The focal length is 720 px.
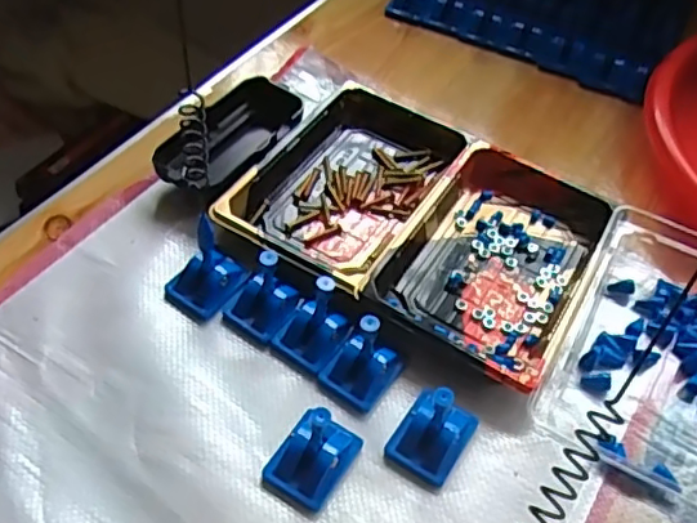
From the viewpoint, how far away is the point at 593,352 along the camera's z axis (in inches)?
16.21

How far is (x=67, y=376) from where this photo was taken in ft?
1.264

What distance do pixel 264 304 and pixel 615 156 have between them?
0.966 feet

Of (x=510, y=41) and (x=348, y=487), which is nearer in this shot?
(x=348, y=487)

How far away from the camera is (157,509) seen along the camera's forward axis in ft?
1.126

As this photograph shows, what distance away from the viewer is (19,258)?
1.438 feet

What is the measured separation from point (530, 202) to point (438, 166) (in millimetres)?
67

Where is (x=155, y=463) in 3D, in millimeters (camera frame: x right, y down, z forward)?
(-96, 100, 356)

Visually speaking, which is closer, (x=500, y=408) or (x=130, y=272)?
(x=500, y=408)

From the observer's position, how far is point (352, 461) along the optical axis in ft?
1.193

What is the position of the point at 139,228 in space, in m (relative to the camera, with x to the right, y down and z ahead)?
(-0.133, -0.021, 0.457)

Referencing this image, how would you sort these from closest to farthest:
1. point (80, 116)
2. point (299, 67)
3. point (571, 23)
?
point (299, 67)
point (571, 23)
point (80, 116)

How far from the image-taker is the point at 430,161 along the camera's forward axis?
504 millimetres

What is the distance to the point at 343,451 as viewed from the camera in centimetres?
36.1

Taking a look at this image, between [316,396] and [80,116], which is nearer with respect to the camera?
[316,396]

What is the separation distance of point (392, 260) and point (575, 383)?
123 mm

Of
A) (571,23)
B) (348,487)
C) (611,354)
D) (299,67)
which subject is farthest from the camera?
(571,23)

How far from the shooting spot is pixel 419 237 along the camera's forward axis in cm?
44.9

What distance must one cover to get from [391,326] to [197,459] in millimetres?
125

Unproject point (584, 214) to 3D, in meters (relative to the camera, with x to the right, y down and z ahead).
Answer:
(0.158, -0.032, 0.483)

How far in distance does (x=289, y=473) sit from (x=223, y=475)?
0.107 ft

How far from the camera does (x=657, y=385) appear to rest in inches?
16.04

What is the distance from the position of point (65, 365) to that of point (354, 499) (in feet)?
0.564
